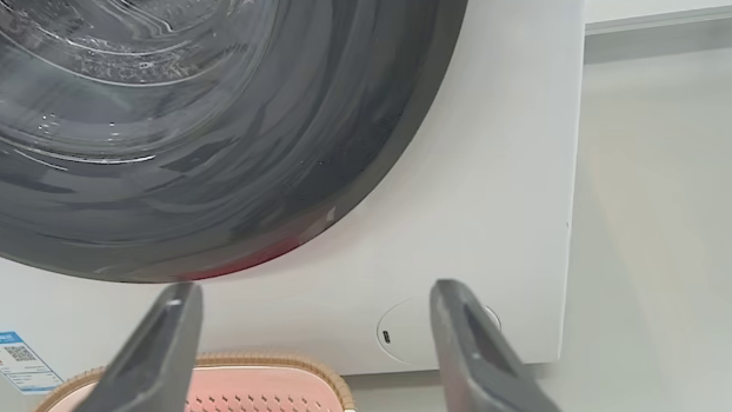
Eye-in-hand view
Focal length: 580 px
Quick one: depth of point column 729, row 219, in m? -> It's roughly 0.736 m from the lens.
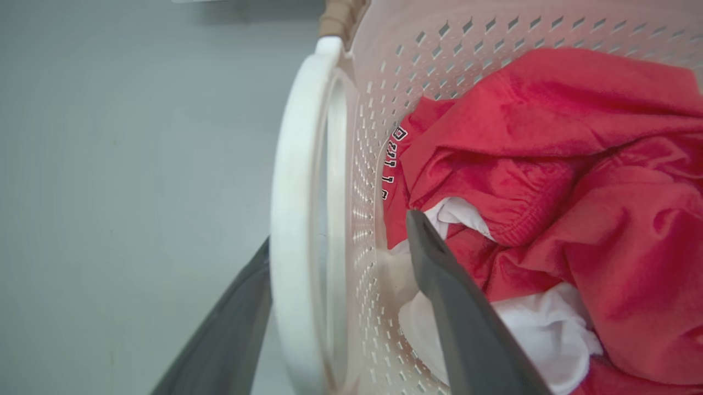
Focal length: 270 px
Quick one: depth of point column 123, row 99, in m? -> It's roughly 0.265 m from the lens.
